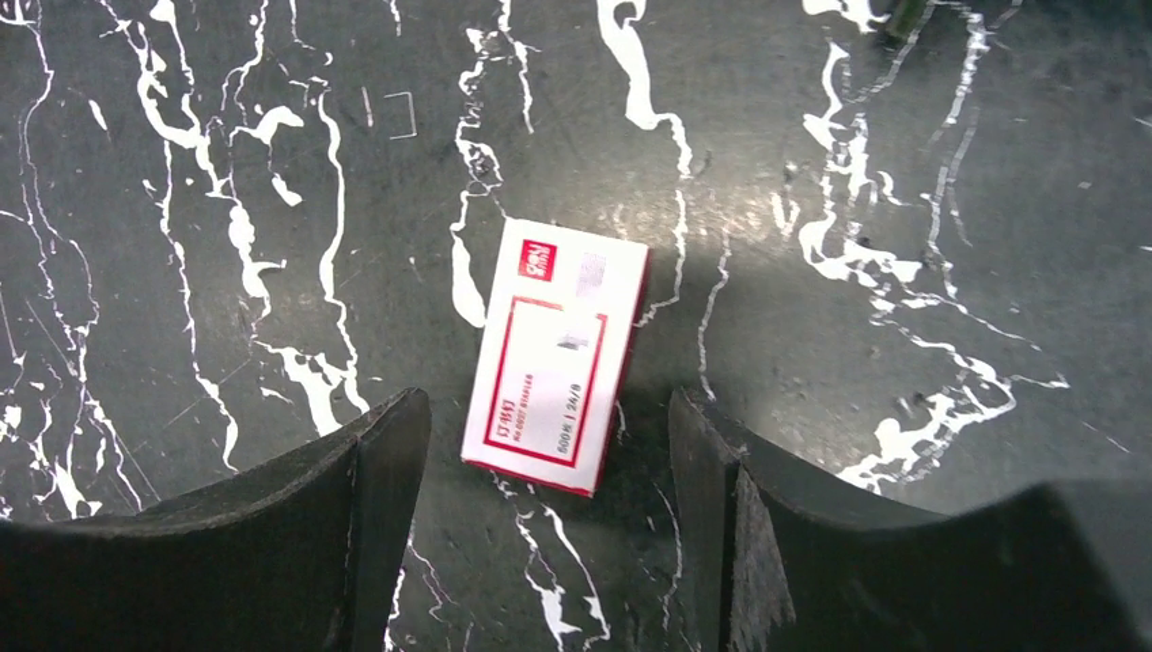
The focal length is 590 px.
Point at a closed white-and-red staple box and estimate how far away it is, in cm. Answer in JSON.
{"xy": [557, 356], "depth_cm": 16.0}
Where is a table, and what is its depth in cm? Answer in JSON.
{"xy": [397, 116], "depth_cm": 17.1}
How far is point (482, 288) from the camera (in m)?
0.172
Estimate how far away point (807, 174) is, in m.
0.155
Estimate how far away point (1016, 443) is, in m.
0.154
